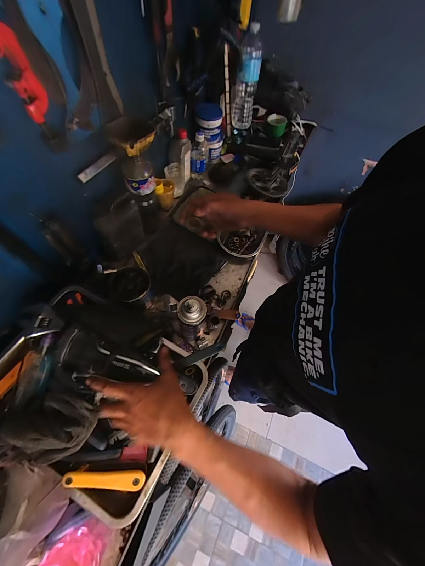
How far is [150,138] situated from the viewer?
459mm

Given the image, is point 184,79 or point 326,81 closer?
point 184,79

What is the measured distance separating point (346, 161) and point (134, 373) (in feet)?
4.895

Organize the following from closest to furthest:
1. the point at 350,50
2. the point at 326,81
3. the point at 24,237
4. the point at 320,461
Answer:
the point at 24,237
the point at 350,50
the point at 326,81
the point at 320,461

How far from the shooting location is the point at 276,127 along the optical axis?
3.141 feet

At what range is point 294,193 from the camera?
133.2cm

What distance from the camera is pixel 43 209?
0.419 meters

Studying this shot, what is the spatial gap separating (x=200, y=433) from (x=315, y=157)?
1.405 meters

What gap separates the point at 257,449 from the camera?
1.136 metres

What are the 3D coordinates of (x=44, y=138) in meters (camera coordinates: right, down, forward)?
(-0.286, -0.246, 0.357)

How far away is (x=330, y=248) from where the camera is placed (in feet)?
0.889

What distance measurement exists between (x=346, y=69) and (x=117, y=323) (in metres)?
1.351

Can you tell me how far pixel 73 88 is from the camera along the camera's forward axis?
1.237 feet

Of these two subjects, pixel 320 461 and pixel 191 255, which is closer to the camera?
pixel 191 255

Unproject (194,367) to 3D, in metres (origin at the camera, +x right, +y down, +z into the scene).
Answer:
(-0.038, 0.181, 0.452)

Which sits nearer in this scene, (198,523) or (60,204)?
(60,204)

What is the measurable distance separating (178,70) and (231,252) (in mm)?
567

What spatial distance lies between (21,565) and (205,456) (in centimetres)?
33.7

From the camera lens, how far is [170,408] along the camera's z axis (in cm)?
30.1

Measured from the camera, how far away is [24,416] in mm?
371

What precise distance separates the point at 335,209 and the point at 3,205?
24.52 inches

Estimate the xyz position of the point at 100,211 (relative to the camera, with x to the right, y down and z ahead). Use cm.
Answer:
(-27.9, -17.7, 52.3)

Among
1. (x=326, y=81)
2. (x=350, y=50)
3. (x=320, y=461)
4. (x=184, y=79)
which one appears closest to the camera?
(x=184, y=79)
